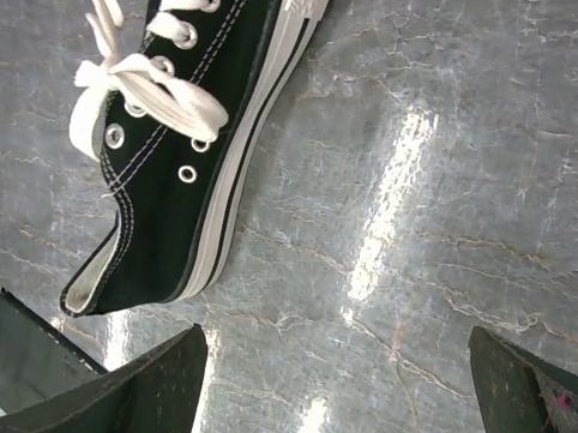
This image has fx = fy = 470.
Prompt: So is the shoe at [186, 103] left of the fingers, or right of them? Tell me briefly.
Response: Left, no doubt.

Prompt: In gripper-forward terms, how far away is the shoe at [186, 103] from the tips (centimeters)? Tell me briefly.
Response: Roughly 9.0 cm ahead of the tips.

